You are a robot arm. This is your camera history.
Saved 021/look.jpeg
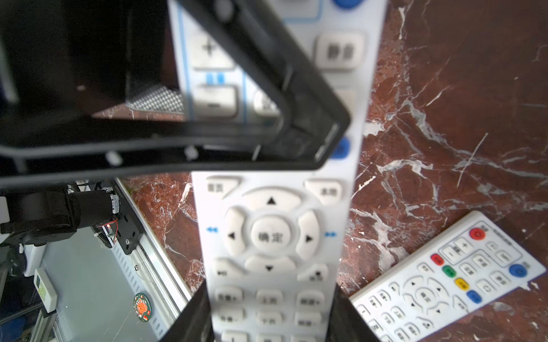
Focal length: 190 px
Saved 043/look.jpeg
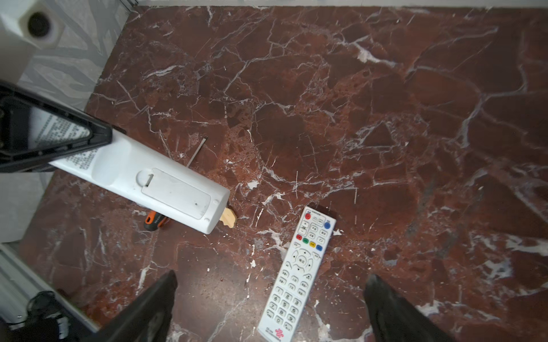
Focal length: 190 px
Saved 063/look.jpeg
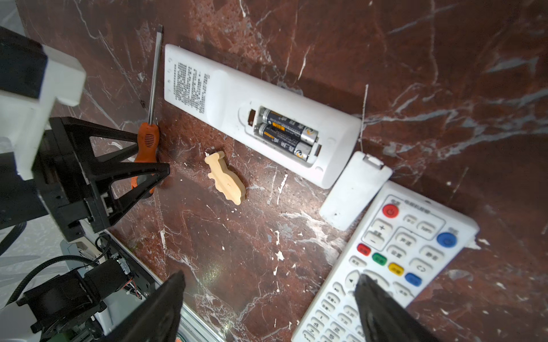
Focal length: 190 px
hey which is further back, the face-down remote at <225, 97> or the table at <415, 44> The face-down remote.
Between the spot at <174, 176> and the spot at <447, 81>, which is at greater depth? The spot at <174, 176>.
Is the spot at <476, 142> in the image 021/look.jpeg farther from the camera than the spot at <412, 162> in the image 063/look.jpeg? Yes.
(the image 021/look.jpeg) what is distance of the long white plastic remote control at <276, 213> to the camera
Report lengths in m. 0.056 metres.
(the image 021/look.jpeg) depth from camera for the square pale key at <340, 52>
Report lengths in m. 0.043 metres.
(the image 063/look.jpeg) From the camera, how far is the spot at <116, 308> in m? 0.617 metres.
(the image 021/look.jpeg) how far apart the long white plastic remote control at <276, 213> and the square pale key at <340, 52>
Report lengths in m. 0.041 metres.
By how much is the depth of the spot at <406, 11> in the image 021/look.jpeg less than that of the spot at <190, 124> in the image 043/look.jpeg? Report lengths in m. 0.244 metres.
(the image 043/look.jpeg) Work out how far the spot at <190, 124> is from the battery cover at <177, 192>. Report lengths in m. 0.273 metres.
